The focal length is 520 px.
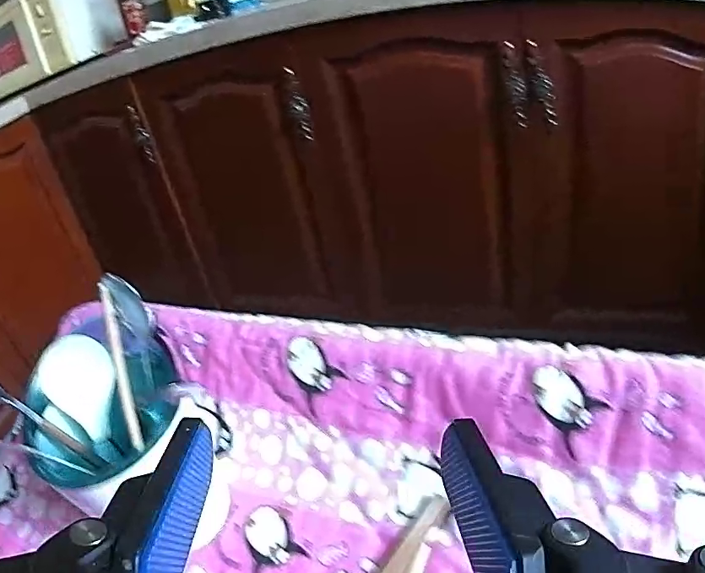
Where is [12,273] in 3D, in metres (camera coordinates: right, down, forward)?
(-0.867, -0.038, 1.129)

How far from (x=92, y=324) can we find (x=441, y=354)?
0.25 metres

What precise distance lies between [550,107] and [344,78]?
1.203ft

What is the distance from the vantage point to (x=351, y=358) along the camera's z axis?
392 millimetres

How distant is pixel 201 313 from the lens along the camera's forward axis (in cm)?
47.8

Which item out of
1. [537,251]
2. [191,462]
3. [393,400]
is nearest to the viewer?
[191,462]

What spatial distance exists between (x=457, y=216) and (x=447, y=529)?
75.4cm

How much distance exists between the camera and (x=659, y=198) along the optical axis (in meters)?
0.82

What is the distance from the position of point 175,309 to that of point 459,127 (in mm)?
609

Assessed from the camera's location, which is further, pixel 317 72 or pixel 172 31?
pixel 172 31

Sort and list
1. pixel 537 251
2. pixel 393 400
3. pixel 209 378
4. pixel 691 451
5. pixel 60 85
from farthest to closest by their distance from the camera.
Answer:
pixel 60 85
pixel 537 251
pixel 209 378
pixel 393 400
pixel 691 451

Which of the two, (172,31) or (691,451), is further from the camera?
(172,31)

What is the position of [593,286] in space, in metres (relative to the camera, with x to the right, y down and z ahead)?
(0.488, -0.002, 0.973)

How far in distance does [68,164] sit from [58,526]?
113.3cm

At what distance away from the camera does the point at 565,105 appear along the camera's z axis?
78.5cm

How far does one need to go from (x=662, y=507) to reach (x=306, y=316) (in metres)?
1.07

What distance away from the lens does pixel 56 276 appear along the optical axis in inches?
50.21

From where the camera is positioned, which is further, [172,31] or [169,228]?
[169,228]

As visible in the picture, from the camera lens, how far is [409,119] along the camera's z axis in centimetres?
89.9

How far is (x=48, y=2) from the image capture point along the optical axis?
1132mm

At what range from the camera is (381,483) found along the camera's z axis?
0.35 m

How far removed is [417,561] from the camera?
294 millimetres

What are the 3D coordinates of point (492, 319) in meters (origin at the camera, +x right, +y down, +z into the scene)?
(0.308, 0.071, 1.114)
